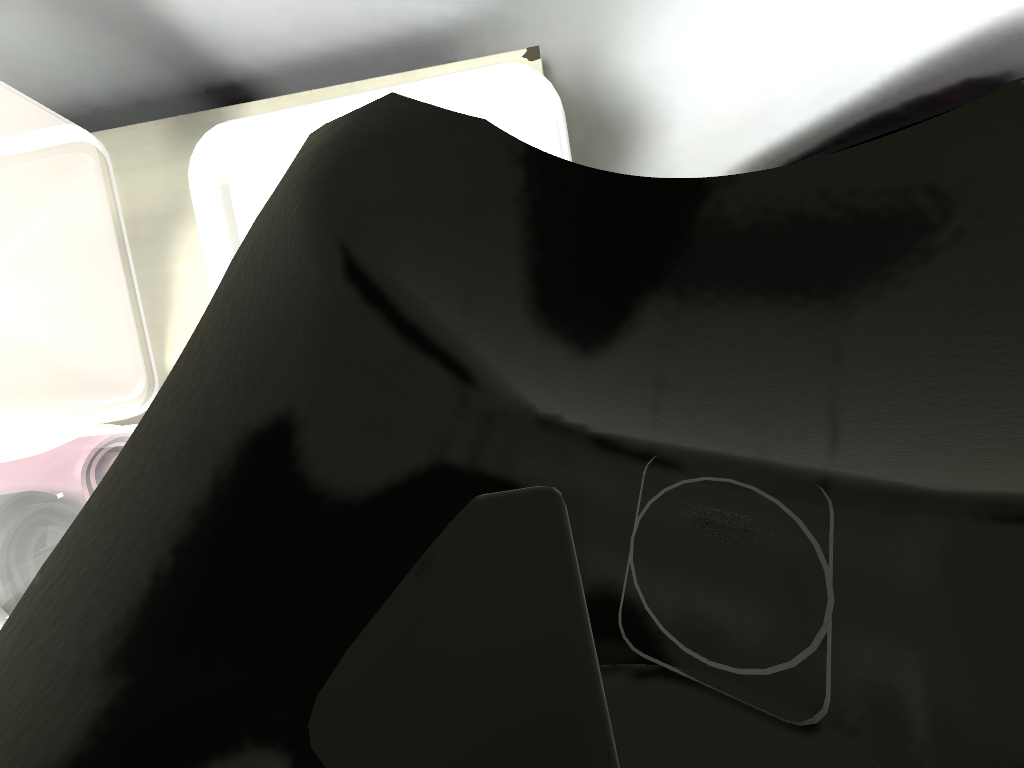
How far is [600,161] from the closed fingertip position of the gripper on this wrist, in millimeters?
318

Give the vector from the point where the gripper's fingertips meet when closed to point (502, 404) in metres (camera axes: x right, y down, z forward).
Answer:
(0.001, -0.010, -0.100)

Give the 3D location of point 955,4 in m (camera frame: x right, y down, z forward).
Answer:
(0.282, -0.241, 0.234)

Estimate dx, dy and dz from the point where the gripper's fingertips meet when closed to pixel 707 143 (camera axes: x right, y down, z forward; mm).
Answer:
(192, -247, 199)

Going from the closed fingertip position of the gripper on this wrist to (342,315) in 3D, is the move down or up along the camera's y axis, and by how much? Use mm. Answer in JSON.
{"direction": "up", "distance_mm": 20}

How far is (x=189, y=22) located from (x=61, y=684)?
270 mm

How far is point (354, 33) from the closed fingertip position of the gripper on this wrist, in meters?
0.210

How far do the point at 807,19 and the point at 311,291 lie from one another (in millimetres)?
355

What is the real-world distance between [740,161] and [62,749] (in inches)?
21.48

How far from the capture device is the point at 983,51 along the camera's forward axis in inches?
11.24

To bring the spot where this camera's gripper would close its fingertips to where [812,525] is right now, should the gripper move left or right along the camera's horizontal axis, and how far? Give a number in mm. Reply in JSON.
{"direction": "right", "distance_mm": 44}

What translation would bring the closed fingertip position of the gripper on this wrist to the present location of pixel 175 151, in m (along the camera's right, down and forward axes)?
(-0.175, -0.137, 0.037)

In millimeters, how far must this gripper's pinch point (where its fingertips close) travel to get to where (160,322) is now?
200

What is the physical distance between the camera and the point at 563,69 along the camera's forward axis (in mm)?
235

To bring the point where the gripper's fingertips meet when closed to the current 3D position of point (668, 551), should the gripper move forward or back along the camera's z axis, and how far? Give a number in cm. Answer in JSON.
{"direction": "back", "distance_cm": 10.2}

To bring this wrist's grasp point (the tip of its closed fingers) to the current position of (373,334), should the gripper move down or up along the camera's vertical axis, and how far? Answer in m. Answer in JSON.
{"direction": "up", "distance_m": 0.019}

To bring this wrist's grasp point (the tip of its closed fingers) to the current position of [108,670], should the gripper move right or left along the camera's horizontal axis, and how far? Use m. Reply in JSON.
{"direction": "left", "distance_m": 0.019}

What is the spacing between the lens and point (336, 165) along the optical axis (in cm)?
2.1

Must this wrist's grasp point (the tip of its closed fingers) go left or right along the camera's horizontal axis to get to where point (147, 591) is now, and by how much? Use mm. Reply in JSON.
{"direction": "left", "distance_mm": 18}

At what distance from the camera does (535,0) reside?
18.7 centimetres
